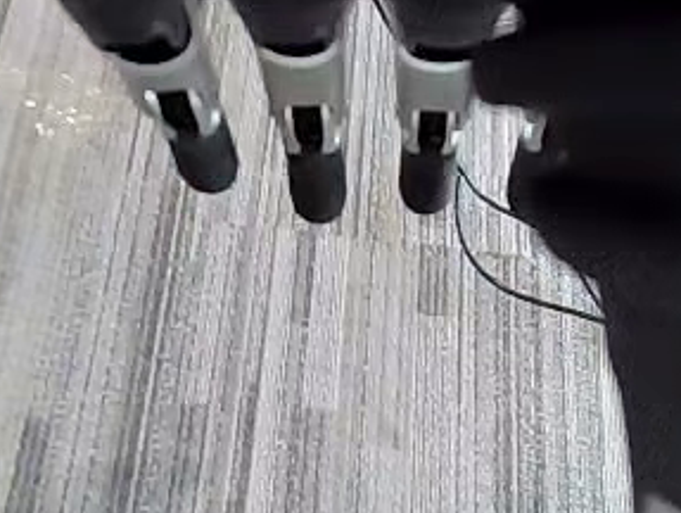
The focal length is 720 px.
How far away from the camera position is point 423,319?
0.650 metres

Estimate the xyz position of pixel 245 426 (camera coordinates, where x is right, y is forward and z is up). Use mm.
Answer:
(-79, 598, -143)

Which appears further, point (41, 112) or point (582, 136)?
point (41, 112)

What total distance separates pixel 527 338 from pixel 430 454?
0.473 ft

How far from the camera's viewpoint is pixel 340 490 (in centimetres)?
58.3

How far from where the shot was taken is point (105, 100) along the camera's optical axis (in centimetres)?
70.9

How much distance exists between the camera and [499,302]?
0.662 metres

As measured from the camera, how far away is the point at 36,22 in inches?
28.98

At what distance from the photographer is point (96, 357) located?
2.012ft

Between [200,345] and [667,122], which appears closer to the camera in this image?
[667,122]

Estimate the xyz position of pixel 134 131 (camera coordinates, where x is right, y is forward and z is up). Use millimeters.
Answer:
(-192, 698, 114)

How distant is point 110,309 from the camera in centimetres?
63.1

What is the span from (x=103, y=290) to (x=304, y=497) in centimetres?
25.0

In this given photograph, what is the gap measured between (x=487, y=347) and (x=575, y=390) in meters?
0.089

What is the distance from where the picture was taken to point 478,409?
620 millimetres

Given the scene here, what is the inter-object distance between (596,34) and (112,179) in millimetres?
669

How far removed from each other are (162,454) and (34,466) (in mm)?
98

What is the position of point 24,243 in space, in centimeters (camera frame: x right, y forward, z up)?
(-27.4, 64.9, 0.9)

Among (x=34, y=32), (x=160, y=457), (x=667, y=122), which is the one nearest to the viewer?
(x=667, y=122)

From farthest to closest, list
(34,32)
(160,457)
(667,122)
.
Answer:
(34,32), (160,457), (667,122)

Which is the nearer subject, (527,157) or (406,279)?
(527,157)

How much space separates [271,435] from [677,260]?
1.881 ft

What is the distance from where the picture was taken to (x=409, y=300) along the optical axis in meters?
0.656
